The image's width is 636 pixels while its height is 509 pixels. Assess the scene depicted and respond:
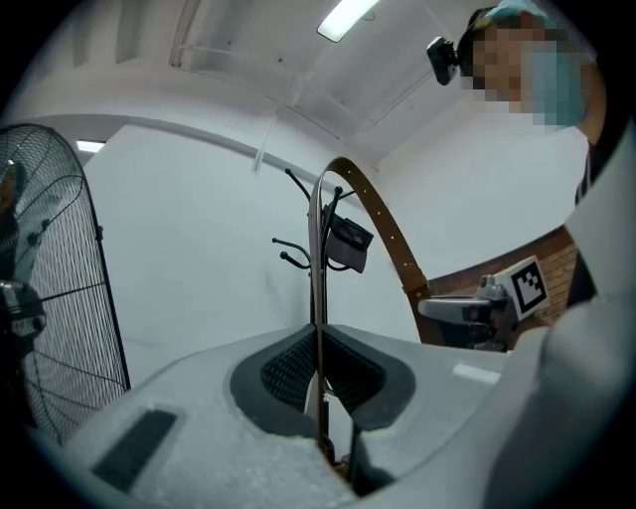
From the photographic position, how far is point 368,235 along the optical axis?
43.0 cm

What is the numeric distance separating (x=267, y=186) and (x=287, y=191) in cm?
13.0

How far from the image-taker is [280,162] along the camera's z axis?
91.3 cm

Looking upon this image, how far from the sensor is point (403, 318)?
1134 mm

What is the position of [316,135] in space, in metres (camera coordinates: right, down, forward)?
(-0.019, -1.201, 1.301)

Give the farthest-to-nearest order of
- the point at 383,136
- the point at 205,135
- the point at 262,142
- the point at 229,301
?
the point at 383,136, the point at 262,142, the point at 205,135, the point at 229,301

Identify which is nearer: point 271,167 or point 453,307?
point 453,307

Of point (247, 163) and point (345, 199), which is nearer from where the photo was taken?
point (247, 163)

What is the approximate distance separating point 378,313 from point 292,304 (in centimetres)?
64.2

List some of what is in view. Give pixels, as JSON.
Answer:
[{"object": "strap", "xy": [383, 213]}]

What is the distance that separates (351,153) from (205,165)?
63.13 inches

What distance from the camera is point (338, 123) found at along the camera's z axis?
1474 millimetres

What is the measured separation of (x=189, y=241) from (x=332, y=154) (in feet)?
4.643

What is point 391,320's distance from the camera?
1024mm

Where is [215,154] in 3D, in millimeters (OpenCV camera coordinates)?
(-603, -578, 680)

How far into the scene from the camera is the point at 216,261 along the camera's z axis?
0.543 meters

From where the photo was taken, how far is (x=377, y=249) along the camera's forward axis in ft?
4.073

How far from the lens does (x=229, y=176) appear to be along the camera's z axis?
2.282ft
